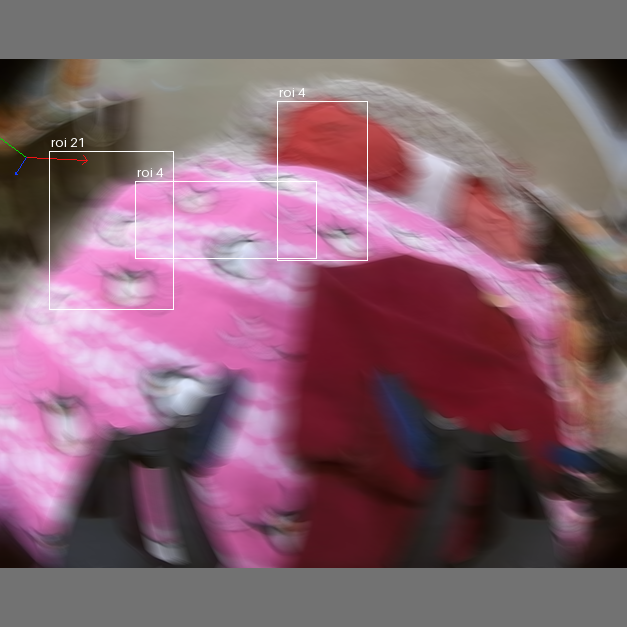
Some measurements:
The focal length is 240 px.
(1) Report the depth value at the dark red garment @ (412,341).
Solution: About 7.5 in.
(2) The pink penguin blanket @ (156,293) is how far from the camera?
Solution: About 7.4 in.
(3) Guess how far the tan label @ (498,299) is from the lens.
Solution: About 8.9 in.
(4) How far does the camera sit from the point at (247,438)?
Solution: About 6.0 in.
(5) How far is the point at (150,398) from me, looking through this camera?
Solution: About 5.6 in.
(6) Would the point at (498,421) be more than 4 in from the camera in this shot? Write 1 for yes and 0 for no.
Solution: 1
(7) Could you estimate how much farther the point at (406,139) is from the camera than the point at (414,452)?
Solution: About 21.5 in.
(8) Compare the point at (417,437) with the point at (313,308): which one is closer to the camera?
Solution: The point at (417,437).
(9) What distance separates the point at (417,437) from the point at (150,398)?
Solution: About 6.8 in.
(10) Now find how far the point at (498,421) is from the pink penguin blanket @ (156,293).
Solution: About 13.1 in.
